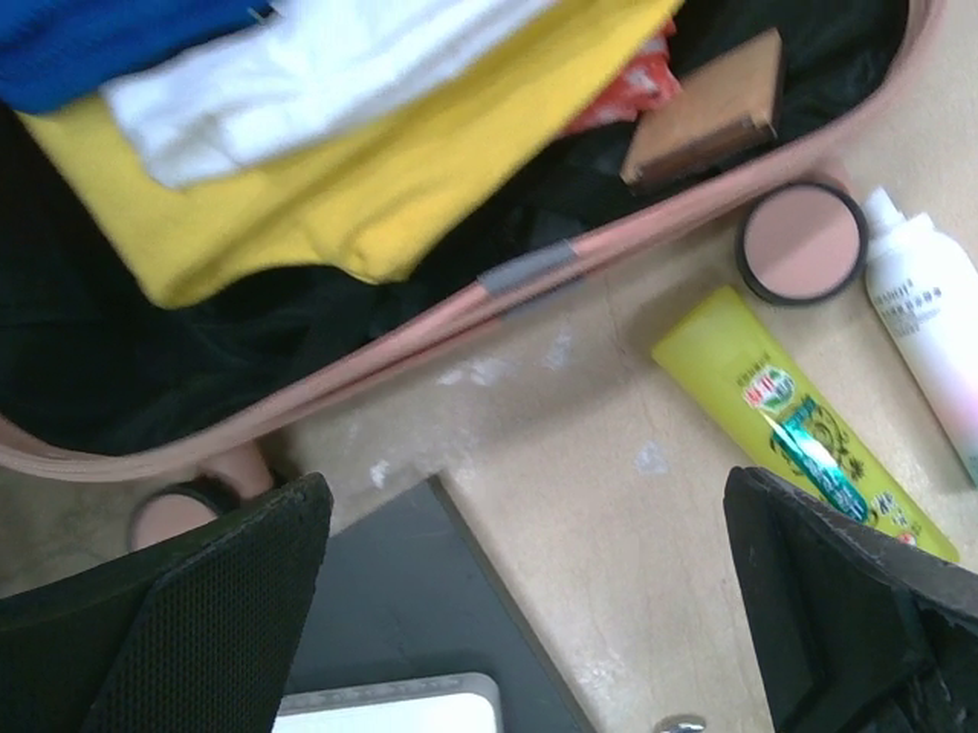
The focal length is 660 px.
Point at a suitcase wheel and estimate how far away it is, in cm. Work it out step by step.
Location: (799, 242)
Opposite edges: (754, 292), (850, 196)
Size in pixels = √((850 − 754)² + (292 − 196)²) = 136 px
Physical size ≈ 5.5 cm
Distance = focal length × physical size ÷ size in pixels = 660 × 5.5 ÷ 136 = 26.7 cm
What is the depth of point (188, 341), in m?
0.311
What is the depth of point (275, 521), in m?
0.116
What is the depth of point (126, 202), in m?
0.250
